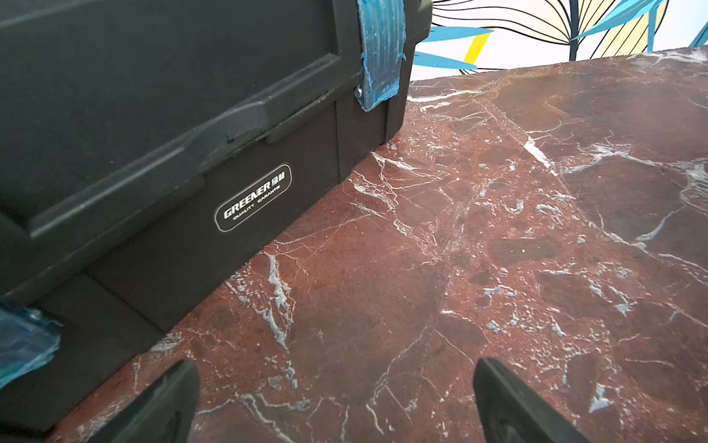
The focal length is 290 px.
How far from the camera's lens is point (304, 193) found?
226 millimetres

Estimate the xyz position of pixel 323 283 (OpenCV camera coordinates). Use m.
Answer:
(-0.022, 0.041, 0.208)

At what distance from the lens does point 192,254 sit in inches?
6.52

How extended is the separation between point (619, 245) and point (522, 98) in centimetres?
19.3

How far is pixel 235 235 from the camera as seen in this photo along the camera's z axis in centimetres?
18.7

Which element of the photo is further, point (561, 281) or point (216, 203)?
point (561, 281)

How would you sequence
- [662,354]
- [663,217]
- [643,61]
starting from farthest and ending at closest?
[643,61], [663,217], [662,354]

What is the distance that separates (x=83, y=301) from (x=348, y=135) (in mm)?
186

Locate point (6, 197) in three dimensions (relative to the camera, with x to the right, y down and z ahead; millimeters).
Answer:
(-120, -8, 91)

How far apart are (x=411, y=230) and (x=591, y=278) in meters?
0.120

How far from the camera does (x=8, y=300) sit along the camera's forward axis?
0.326ft

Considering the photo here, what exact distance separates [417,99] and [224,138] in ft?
0.902

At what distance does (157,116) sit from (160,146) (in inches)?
0.48

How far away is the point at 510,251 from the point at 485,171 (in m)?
0.082

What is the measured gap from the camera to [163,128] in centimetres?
12.0

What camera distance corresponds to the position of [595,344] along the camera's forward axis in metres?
0.181

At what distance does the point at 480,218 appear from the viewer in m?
0.238

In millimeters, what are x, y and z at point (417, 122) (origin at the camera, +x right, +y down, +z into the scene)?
(71, -104, 323)

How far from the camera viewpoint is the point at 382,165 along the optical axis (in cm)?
28.2

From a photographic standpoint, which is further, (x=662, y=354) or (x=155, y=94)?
(x=662, y=354)

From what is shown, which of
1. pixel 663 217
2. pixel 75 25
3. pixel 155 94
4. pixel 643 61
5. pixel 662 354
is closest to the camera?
pixel 75 25

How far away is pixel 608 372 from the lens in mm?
172
